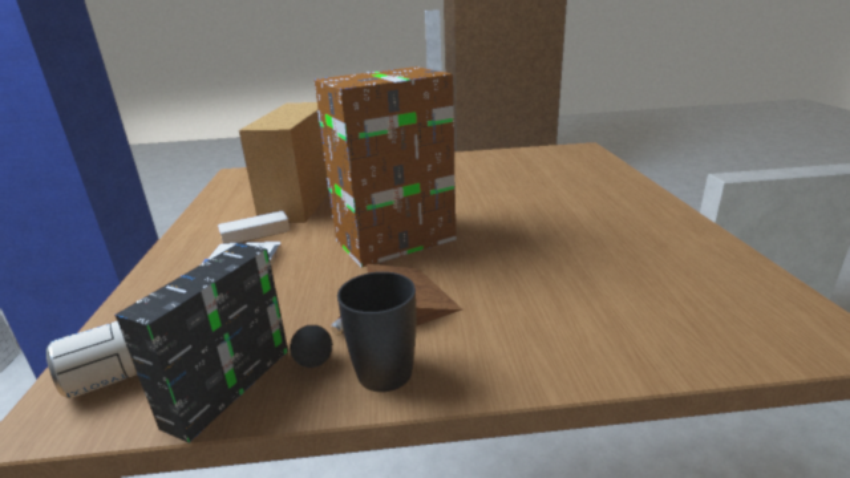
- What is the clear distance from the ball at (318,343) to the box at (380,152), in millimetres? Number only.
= 163
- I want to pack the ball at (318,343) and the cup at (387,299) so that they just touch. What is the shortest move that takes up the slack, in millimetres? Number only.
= 22
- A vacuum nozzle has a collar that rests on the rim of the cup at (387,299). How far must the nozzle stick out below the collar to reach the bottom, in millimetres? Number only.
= 85
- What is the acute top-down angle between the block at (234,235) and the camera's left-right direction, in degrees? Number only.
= 26
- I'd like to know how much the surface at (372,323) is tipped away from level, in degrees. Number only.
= 89
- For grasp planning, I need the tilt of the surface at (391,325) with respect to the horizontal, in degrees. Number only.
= 88
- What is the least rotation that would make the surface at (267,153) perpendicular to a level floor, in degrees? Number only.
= 0
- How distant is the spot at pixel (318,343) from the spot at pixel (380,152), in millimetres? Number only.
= 246
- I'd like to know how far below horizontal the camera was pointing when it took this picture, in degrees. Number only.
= 26
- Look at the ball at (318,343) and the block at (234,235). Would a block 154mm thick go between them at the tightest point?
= yep
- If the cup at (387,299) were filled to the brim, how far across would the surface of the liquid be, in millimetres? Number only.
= 62
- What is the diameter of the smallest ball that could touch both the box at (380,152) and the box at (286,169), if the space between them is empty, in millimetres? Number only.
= 89
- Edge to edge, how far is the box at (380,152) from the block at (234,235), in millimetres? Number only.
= 85
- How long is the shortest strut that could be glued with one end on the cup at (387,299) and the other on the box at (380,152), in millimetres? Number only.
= 170
